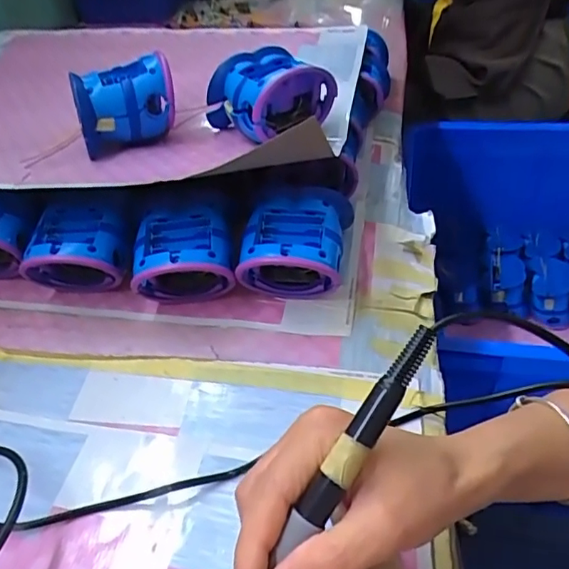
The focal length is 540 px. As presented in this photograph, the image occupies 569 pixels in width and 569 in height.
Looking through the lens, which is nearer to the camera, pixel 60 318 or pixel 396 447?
pixel 396 447

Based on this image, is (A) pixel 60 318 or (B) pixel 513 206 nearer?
(A) pixel 60 318

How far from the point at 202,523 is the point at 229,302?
0.609 ft

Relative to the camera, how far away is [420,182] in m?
0.891

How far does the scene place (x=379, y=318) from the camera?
0.434m

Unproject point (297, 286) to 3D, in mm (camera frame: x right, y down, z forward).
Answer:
(11, 2, 442)

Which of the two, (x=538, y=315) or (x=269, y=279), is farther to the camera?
(x=538, y=315)

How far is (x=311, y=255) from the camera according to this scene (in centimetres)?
39.9

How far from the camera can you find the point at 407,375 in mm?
227

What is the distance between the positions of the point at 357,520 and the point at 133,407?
0.705 ft

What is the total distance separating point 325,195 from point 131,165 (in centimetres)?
16.1

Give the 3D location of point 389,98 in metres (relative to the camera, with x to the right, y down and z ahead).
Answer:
(0.129, -0.229, 0.663)

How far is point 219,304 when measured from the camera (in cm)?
45.6

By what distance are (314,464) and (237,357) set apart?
0.186m

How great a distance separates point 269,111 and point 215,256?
136 mm

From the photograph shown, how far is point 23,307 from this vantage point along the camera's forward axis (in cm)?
46.8

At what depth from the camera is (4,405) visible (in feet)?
1.280

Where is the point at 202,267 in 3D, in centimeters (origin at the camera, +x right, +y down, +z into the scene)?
(-6.2, -1.3, 40.7)

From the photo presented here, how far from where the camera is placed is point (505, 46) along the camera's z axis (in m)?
0.915

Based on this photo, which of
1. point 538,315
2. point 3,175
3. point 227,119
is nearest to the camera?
point 3,175

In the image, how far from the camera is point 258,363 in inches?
15.75

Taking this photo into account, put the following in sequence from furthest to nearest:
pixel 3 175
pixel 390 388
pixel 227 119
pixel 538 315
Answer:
pixel 538 315, pixel 227 119, pixel 3 175, pixel 390 388

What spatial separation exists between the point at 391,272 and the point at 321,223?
7.9 cm
